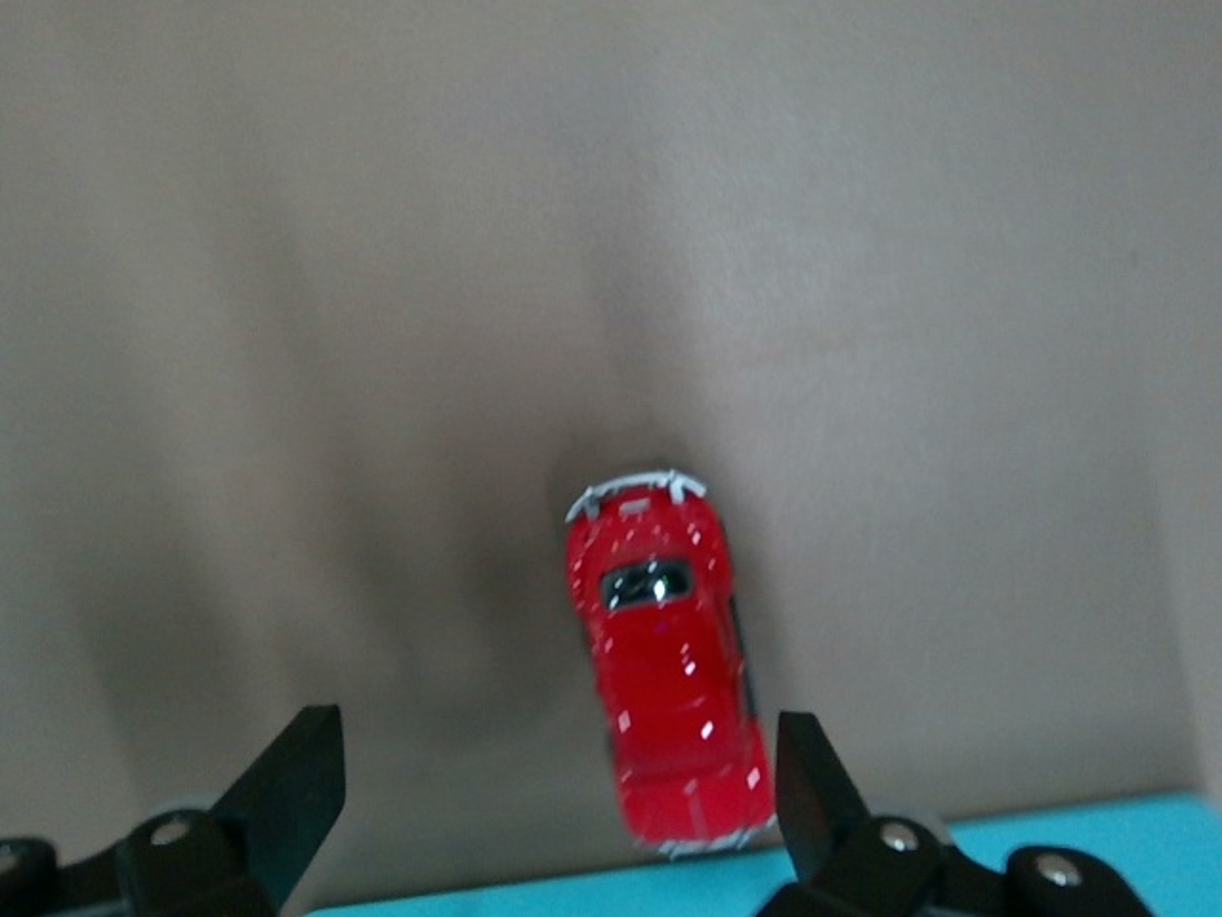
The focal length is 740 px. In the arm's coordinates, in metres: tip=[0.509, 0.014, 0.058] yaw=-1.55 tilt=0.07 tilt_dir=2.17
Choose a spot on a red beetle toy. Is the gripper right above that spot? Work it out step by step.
Red beetle toy: at (665, 681)
Where the gripper would land: (583, 660)
Gap right in the picture ≈ 0.022 m
Gap up in the picture ≈ -0.002 m
Picture right, in the arm's axes = (cos(yaw), sin(yaw)) = (cos(-1.55), sin(-1.55)) = (0.021, -1.000)
Picture up, in the arm's axes = (-sin(yaw), cos(yaw)) = (1.000, 0.021)
Move = gap right × picture right + gap up × picture up = 0.022 × (0.021, -1.000) + (-0.002) × (1.000, 0.021) = (-0.002, -0.022) m
Goal = tip + move = (0.509, 0.014) + (-0.002, -0.022) = (0.507, -0.008) m
Length of the move = √((-0.002)² + (-0.022)²) = 0.022 m
Lined up (within 0.02 m)? 0.022 ≥ 0.02, so no
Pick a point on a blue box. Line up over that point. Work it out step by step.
Blue box: at (697, 889)
Where the gripper would land: (583, 660)
Gap right in the picture ≈ 0.033 m
Gap up in the picture ≈ -0.083 m
Picture right, in the arm's axes = (cos(yaw), sin(yaw)) = (cos(-1.55), sin(-1.55)) = (0.021, -1.000)
Picture up, in the arm's axes = (-sin(yaw), cos(yaw)) = (1.000, 0.021)
Move = gap right × picture right + gap up × picture up = 0.033 × (0.021, -1.000) + (-0.083) × (1.000, 0.021) = (-0.082, -0.035) m
Goal = tip + move = (0.509, 0.014) + (-0.082, -0.035) = (0.427, -0.021) m
Length of the move = √((-0.082)² + (-0.035)²) = 0.089 m
Already lined up (within 0.02 m)? 0.089 ≥ 0.02, so no
